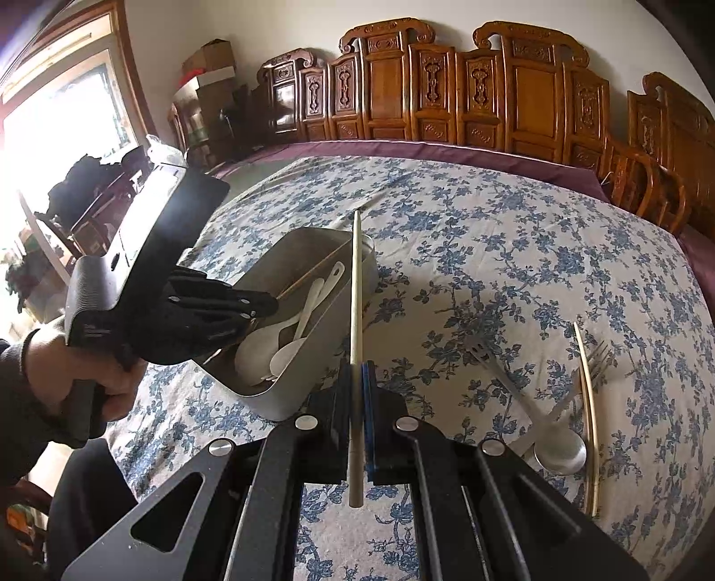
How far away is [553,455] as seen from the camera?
15.0 centimetres

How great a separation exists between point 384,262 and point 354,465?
0.269 meters

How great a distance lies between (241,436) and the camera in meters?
0.211

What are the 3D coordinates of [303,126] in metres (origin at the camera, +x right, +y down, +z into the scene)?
(-0.317, -1.058, 1.396)

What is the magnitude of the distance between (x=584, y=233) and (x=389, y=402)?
45.5cm

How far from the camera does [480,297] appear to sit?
0.908ft

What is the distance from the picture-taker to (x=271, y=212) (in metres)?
0.511

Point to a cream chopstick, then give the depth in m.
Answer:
[356,286], 0.168 m

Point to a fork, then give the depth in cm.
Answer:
(575, 389), 18.2 cm

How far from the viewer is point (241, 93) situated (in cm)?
145.2

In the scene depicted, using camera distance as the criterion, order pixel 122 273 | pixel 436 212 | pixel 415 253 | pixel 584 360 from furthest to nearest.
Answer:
pixel 436 212
pixel 415 253
pixel 584 360
pixel 122 273

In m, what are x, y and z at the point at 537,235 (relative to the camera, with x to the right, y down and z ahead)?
(0.269, -0.099, 0.336)

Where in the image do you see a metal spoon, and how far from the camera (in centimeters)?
(560,453), 14.9 centimeters

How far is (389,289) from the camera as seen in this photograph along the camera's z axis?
1.012 feet

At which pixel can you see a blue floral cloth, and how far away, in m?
(513, 250), 0.321 m

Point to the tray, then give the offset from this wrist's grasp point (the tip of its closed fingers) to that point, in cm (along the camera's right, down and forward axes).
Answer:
[312, 357], offset (-3.7, 1.0, 9.3)

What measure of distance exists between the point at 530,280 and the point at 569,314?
0.065 m

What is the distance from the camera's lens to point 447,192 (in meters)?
0.452

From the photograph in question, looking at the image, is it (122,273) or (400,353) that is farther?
(400,353)

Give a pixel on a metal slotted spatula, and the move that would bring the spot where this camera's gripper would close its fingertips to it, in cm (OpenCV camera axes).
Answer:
[486,362], offset (11.7, 1.8, 9.5)

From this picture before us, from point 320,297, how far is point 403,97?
122.8 cm

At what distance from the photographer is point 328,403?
0.085 metres
